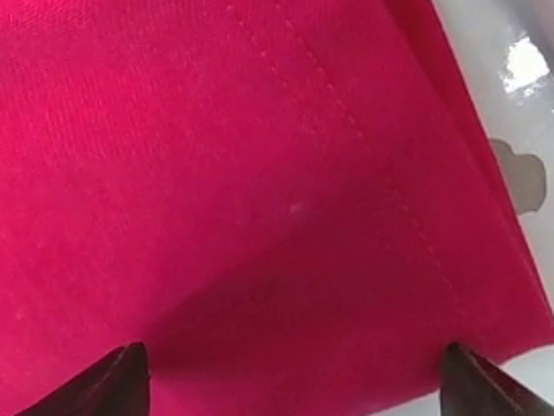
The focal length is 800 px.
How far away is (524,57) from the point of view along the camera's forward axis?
0.445 feet

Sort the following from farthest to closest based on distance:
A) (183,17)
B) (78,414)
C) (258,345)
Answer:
(258,345) > (183,17) > (78,414)

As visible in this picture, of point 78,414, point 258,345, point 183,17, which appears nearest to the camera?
point 78,414

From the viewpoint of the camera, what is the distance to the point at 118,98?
140mm

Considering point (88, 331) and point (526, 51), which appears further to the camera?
point (88, 331)

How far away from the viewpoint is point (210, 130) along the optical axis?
0.141 metres

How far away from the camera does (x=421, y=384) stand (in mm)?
157

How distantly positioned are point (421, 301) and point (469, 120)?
1.36 inches

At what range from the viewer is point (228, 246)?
14.8 cm

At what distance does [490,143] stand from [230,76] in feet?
0.154

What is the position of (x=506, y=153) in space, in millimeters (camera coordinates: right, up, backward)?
(41, 10, -142)

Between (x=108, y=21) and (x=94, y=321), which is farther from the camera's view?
(x=94, y=321)

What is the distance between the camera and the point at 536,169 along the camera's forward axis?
5.60 inches

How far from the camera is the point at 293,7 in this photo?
13.2 centimetres

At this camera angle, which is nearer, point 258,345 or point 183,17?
point 183,17

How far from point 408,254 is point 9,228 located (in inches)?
2.95

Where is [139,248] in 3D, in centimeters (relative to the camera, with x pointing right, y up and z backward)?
(-2.6, -0.8, -15.0)

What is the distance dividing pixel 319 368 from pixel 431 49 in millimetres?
64

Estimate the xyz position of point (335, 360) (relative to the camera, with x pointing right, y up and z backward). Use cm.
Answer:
(1.2, -3.0, -15.5)

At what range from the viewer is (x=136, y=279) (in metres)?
0.152

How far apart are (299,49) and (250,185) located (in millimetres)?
25

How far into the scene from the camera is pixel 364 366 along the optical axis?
15.5 centimetres

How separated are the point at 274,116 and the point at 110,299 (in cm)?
4.8
